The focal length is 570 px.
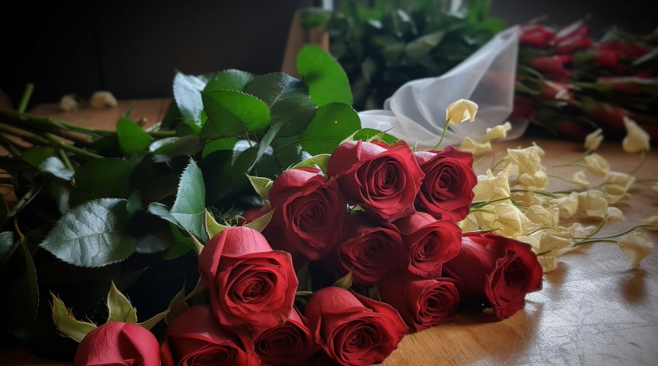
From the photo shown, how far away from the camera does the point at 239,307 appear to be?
0.36 m

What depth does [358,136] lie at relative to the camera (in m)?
0.52

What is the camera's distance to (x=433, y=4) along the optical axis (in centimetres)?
142

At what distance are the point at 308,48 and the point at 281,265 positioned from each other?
0.27 meters

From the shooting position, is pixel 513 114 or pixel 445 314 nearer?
pixel 445 314

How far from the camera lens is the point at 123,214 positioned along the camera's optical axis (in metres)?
0.45

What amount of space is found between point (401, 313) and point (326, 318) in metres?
0.08

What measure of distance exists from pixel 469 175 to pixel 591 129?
868 mm

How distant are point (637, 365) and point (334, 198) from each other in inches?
10.0

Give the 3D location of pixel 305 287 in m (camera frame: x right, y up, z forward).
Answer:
(-0.02, -0.08, 0.44)

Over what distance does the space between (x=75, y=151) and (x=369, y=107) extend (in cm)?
60

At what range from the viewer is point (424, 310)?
0.45m

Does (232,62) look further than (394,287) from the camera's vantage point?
Yes

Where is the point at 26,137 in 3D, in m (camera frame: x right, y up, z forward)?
(-0.46, 0.07, 0.86)

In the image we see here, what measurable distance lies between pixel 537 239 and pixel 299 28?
1.35 m

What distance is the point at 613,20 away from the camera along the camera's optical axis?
1761 mm

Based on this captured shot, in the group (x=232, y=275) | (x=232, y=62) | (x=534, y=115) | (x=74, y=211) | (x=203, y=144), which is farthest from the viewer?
(x=232, y=62)

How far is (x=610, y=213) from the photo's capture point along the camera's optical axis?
68 centimetres

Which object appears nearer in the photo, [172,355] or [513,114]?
[172,355]

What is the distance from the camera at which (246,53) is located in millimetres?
2025

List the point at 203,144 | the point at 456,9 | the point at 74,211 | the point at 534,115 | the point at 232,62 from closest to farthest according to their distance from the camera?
the point at 74,211 → the point at 203,144 → the point at 534,115 → the point at 456,9 → the point at 232,62

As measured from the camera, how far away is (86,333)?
15.3 inches

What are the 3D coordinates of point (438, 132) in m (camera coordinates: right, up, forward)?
(0.17, 0.08, 0.88)
